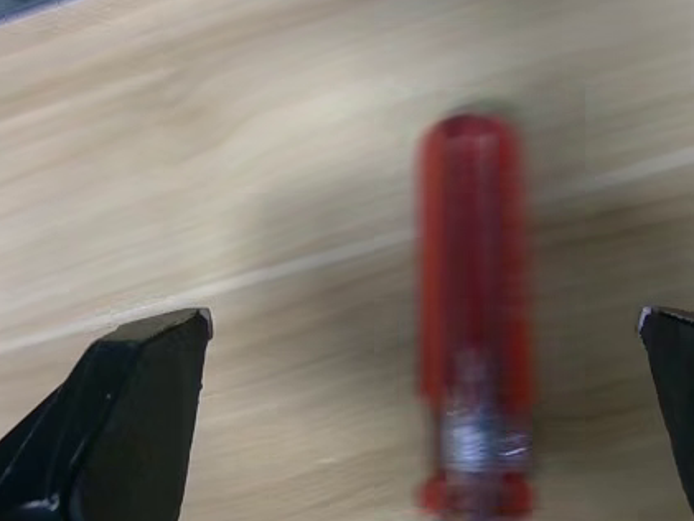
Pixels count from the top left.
What's the depth to the surface at column 345, row 375?
Options: 11.5 inches | 3.1 inches | 6.0 inches
=> 6.0 inches
please estimate depth for the surface at column 406, row 248
Options: 21.7 inches | 14.2 inches | 9.3 inches | 6.1 inches
=> 6.1 inches
The surface at column 492, row 391 and the surface at column 51, row 73: which of them is farther from the lens?
Options: the surface at column 492, row 391 | the surface at column 51, row 73
=> the surface at column 51, row 73
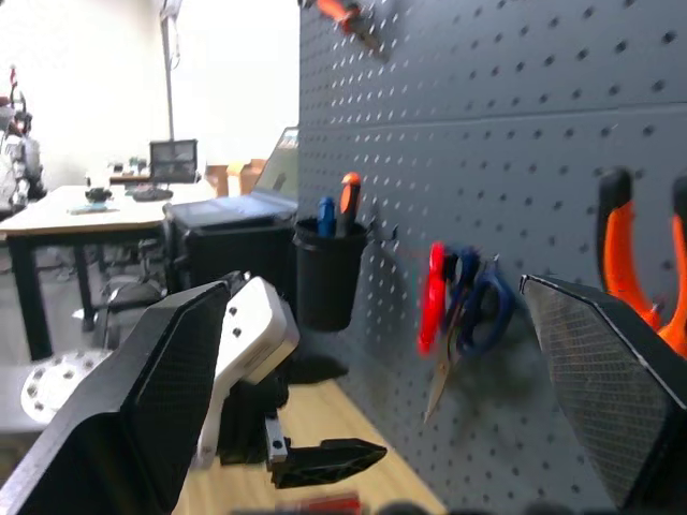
What's the depth to the surface at column 631, row 407?
Options: 10.3 inches | 2.6 inches | 5.2 inches
=> 2.6 inches
please estimate depth for the surface at column 453, row 223
Options: 14.5 inches | 60.6 inches | 29.7 inches | 7.1 inches
=> 14.5 inches
The surface at column 388, row 484 and the surface at column 570, row 254: which of them is farther from the lens?
Options: the surface at column 570, row 254 | the surface at column 388, row 484
=> the surface at column 388, row 484
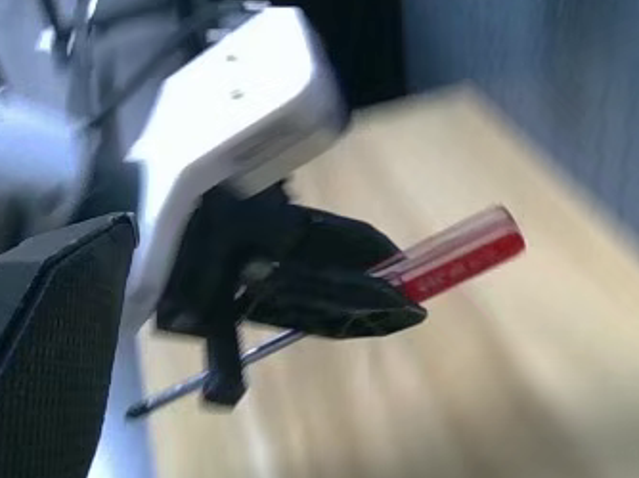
What's the depth to the surface at column 224, row 272?
Options: 19.3 inches | 9.8 inches
=> 9.8 inches
please estimate depth for the surface at column 79, row 165
Options: 9.2 inches | 13.7 inches
=> 9.2 inches
The surface at column 456, row 247 and the surface at column 563, row 104: which of them is farther from the lens?
Options: the surface at column 563, row 104 | the surface at column 456, row 247
=> the surface at column 563, row 104
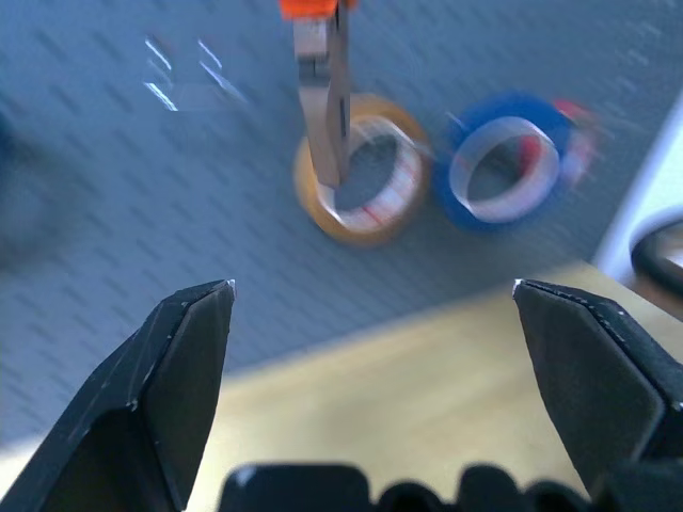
What's the depth to the surface at column 429, row 323?
Options: 17.7 inches | 34.9 inches | 68.6 inches
=> 17.7 inches
please estimate depth for the surface at column 212, row 382
Options: 5.3 inches | 3.5 inches
=> 3.5 inches
The surface at column 536, row 19 and the surface at column 491, row 191: which of them is farther from the lens?
Options: the surface at column 491, row 191 | the surface at column 536, row 19
=> the surface at column 491, row 191
